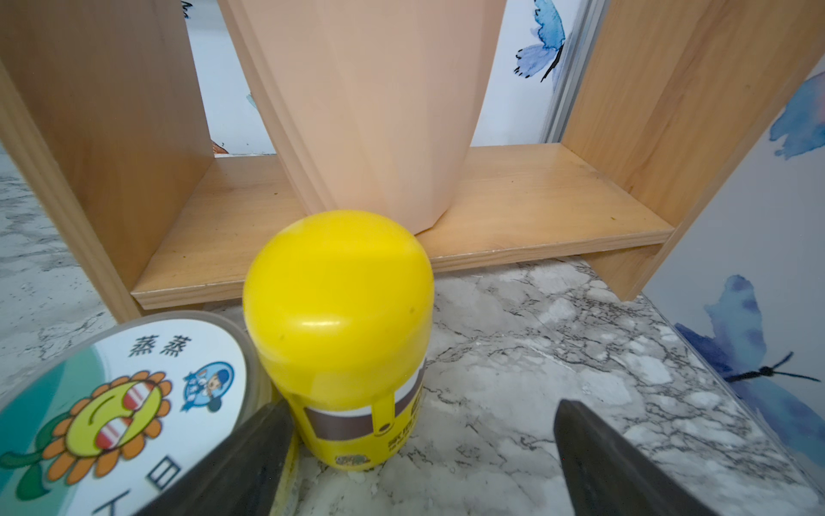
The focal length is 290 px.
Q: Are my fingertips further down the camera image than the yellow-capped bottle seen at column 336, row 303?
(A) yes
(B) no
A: (A)
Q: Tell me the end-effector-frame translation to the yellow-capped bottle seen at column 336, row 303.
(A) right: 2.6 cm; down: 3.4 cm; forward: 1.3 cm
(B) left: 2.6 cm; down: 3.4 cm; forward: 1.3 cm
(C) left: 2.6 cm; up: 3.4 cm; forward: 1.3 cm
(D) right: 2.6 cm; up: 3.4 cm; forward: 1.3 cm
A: (C)
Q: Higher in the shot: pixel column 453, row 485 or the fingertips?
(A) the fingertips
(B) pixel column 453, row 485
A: (A)
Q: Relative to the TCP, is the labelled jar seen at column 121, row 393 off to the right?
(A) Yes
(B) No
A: (B)
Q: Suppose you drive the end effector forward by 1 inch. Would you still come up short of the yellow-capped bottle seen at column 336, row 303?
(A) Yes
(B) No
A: (B)
